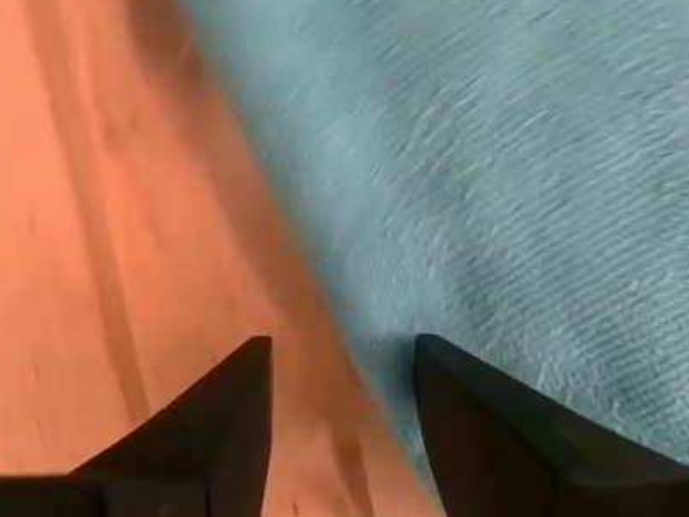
I want to know the distance between the gripper fingertips and the towel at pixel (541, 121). Use meters.
=> Around 0.057 m, I'd say.
